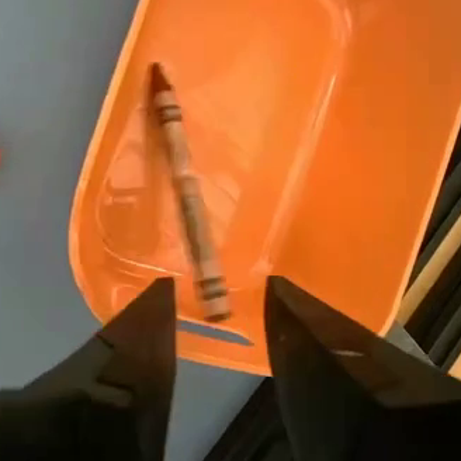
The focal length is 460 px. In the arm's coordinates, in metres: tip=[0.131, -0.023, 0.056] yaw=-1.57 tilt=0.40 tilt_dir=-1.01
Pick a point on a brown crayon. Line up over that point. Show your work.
Brown crayon: at (184, 189)
Where the gripper would land: (151, 247)
Offset right in the picture ~ 0.011 m
Offset up in the picture ~ 0.022 m
Picture right, in the arm's axes = (cos(yaw), sin(yaw)) = (cos(-1.57), sin(-1.57)) = (0.001, -1.000)
Picture up, in the arm's axes = (-sin(yaw), cos(yaw)) = (1.000, 0.001)
Move = offset right * picture right + offset up * picture up = 0.011 * (0.001, -1.000) + 0.022 * (1.000, 0.001) = (0.022, -0.011) m
New position = tip + move = (0.131, -0.023) + (0.022, -0.011) = (0.153, -0.034) m
Distance to move = sqrt(0.022**2 + (-0.011)**2) = 0.025 m
Lined up before moving (within 0.02 m)? 0.025 >= 0.02, so no
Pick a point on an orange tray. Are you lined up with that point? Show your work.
Orange tray: at (392, 128)
Where the gripper would land: (151, 247)
Offset right in the picture ~ 0.081 m
Offset up in the picture ~ 0.043 m
Picture right, in the arm's axes = (cos(yaw), sin(yaw)) = (cos(-1.57), sin(-1.57)) = (0.001, -1.000)
Picture up, in the arm's axes = (-sin(yaw), cos(yaw)) = (1.000, 0.001)
Move = offset right * picture right + offset up * picture up = 0.081 * (0.001, -1.000) + 0.043 * (1.000, 0.001) = (0.043, -0.081) m
New position = tip + move = (0.131, -0.023) + (0.043, -0.081) = (0.174, -0.104) m
Distance to move = sqrt(0.043**2 + (-0.081)**2) = 0.092 m
Lined up (within 0.02 m)? 0.092 >= 0.02, so no
